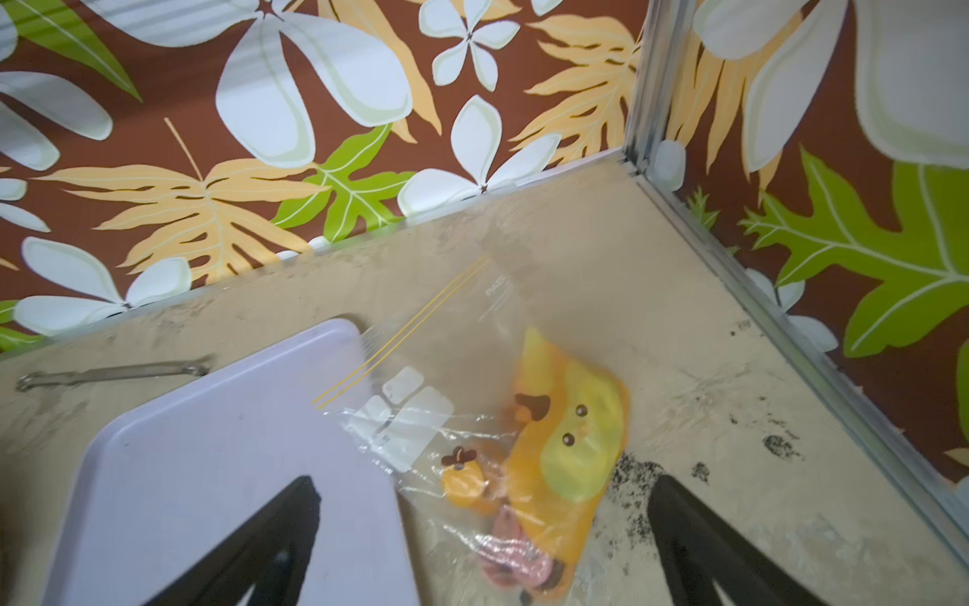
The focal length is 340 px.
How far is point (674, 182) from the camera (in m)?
0.454
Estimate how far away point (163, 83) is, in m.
0.304
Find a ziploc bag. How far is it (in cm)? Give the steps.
Position in the image: (492, 423)
Edges: (419, 511), (570, 356)
Apparent size = sqrt((570 - 419)^2 + (511 - 356)^2) = 216 px
Real size: about 14.0 cm
Distance from the camera = focal length * real size / apparent size = 340 * 14.0 / 216 = 22.0 cm
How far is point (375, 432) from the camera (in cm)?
22.8
